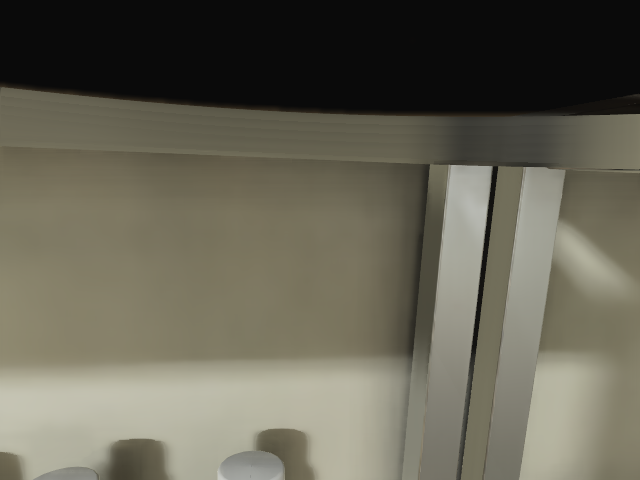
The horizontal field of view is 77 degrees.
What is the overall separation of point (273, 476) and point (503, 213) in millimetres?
220

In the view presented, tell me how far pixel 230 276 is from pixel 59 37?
20.8 centimetres

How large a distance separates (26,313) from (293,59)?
0.270 m

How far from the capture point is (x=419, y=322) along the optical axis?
11.32 inches

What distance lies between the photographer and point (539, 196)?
0.258 m

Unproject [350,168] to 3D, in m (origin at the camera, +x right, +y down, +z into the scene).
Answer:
(0.021, -0.049, 0.280)

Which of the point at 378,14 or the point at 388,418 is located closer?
the point at 378,14

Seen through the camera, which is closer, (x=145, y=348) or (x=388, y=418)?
(x=145, y=348)

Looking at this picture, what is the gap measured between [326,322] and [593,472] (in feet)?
0.946

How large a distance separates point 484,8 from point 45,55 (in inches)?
4.13

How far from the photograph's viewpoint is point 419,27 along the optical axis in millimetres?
72

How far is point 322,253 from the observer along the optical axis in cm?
28.9

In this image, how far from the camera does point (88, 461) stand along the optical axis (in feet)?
0.965

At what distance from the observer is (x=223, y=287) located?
0.931 ft

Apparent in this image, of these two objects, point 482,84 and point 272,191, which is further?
point 272,191

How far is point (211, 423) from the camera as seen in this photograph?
11.89 inches

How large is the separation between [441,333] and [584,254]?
147 millimetres

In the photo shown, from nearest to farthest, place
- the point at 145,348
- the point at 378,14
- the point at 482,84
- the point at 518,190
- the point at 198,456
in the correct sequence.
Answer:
the point at 378,14 < the point at 482,84 < the point at 518,190 < the point at 145,348 < the point at 198,456

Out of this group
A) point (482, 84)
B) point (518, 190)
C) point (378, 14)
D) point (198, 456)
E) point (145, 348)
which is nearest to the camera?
point (378, 14)

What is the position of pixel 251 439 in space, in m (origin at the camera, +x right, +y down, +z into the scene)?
(-0.052, 0.152, 0.309)

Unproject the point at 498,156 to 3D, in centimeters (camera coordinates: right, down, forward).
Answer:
(3.0, -1.4, 6.7)

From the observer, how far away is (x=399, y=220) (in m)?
0.292

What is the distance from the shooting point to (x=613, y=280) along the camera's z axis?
0.327 metres
